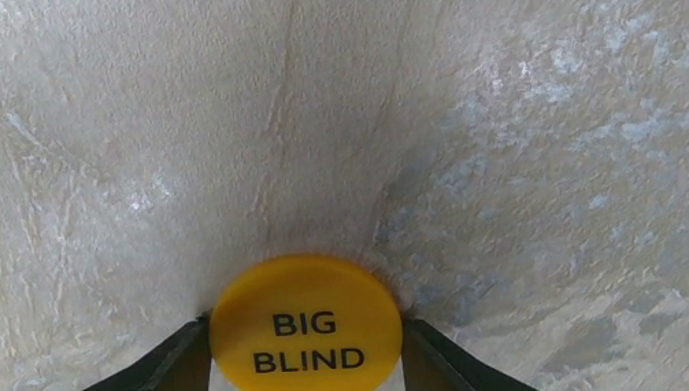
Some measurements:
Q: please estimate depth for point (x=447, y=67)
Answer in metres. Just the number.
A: 0.121
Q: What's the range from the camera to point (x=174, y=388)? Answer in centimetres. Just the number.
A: 9.4
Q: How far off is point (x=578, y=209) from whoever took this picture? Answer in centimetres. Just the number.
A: 13.9
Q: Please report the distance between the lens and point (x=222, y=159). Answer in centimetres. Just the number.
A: 12.9
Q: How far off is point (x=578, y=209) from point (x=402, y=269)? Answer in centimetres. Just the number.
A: 4.3
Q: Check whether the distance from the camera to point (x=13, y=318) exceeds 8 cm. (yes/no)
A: yes
